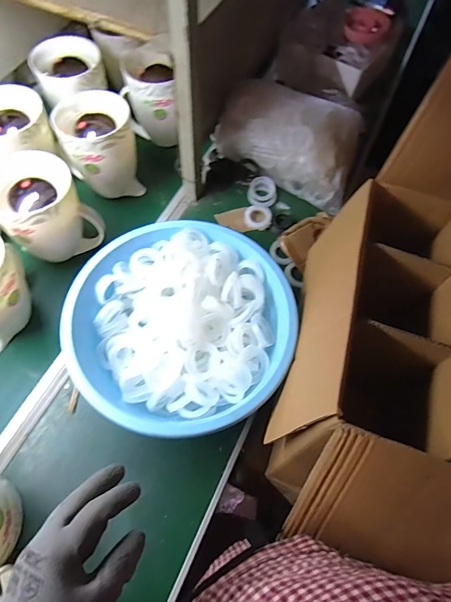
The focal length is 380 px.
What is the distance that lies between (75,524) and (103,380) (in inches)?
13.08

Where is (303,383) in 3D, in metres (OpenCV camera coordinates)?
(0.112, 0.119, 0.542)

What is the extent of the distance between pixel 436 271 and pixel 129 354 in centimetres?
49.9

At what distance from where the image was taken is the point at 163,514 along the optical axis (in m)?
0.60

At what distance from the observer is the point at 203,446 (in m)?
0.65

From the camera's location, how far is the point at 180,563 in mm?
571

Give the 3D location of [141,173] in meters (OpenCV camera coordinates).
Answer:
(-0.268, -0.406, 1.200)

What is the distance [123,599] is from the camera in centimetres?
54.3

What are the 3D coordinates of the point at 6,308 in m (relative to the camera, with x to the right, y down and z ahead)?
(-0.366, 0.012, 0.628)

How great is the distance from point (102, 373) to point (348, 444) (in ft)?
1.36

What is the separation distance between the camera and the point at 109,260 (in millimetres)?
668

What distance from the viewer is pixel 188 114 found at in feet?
2.29

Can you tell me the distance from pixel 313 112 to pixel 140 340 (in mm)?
625

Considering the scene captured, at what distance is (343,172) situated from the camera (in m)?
0.89

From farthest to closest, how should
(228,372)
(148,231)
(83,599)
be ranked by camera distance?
(148,231) → (228,372) → (83,599)

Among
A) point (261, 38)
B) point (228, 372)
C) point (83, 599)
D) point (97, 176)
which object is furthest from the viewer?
point (261, 38)

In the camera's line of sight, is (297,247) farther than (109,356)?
Yes

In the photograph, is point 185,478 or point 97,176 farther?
point 97,176

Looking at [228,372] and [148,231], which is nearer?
[228,372]

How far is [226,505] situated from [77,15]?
1365mm

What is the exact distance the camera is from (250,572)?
1.231 feet

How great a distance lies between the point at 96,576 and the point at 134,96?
2.972 ft

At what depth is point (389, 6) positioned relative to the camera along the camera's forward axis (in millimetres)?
1041
